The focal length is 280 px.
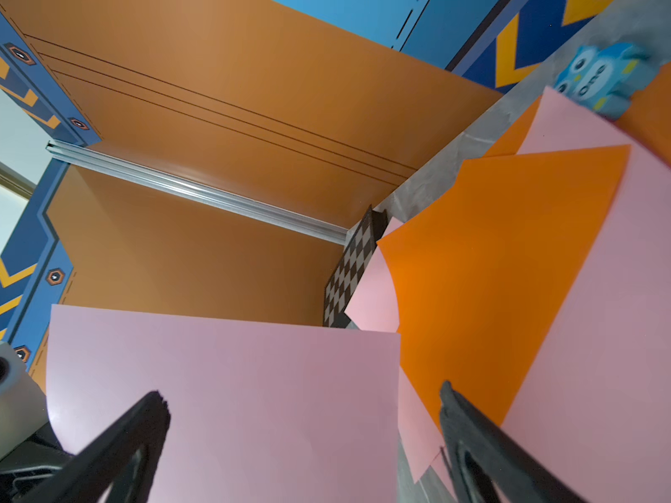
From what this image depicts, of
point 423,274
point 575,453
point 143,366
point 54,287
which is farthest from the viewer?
point 54,287

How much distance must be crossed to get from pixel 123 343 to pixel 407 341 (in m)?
0.388

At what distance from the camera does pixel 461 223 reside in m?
0.404

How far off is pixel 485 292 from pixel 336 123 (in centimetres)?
35.5

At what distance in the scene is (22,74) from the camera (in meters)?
0.512

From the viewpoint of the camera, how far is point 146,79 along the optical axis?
0.477 m

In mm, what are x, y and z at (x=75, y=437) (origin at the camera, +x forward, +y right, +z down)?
(161, -164, 110)

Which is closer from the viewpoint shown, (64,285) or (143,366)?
(143,366)

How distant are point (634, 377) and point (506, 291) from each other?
0.111 meters

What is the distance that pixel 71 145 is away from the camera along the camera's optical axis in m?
0.749

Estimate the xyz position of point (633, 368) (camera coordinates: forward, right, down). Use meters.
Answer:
(0.208, 0.189, 0.070)

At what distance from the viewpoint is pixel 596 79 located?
0.855ft

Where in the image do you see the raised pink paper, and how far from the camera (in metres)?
(221, 405), 0.148 metres

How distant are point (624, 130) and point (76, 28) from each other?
0.709 meters

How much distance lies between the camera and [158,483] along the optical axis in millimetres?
147

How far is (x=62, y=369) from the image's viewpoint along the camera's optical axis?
15.9 cm

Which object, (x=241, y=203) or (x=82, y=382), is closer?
(x=82, y=382)

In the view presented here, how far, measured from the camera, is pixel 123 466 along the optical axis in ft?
0.229
